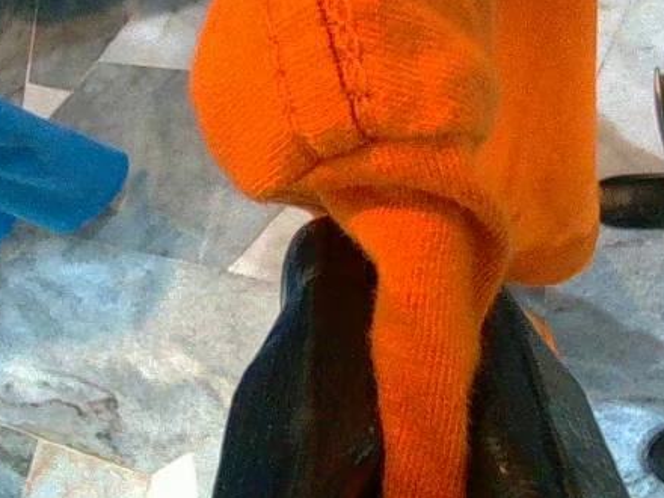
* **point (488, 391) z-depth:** 6.2 cm
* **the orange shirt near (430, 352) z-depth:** 6.0 cm
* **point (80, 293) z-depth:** 94.7 cm
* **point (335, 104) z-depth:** 5.9 cm
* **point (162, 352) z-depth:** 88.9 cm
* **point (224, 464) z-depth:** 6.5 cm
